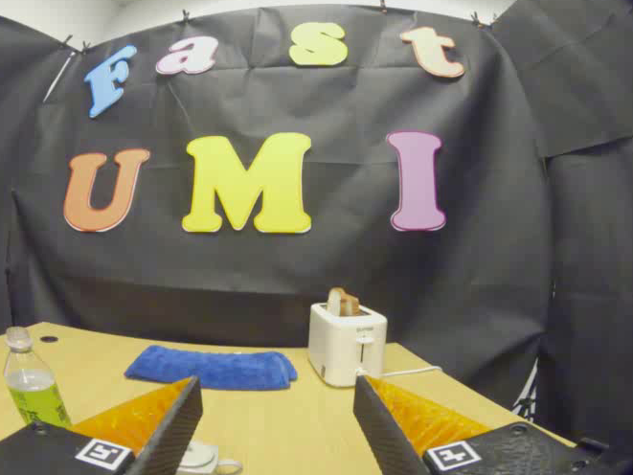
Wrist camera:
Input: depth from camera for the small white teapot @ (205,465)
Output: ~24.0 centimeters
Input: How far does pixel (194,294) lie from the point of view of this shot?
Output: ~82.4 centimeters
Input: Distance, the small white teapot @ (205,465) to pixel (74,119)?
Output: ~131.4 centimeters
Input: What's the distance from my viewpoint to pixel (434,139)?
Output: ~82.4 centimeters
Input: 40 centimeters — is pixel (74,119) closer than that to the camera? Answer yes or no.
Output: No
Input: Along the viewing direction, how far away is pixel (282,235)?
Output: ~84.4 centimeters
